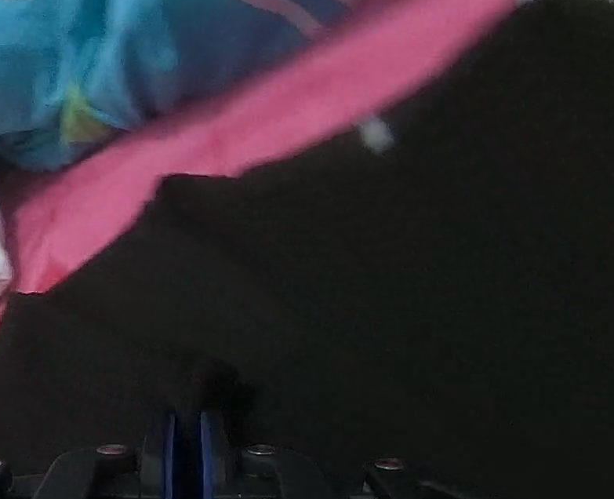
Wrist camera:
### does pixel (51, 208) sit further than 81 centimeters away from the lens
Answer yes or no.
no

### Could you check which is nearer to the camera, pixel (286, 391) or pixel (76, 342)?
pixel (286, 391)

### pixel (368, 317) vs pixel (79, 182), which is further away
pixel (79, 182)

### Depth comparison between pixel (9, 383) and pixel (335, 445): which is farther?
pixel (9, 383)

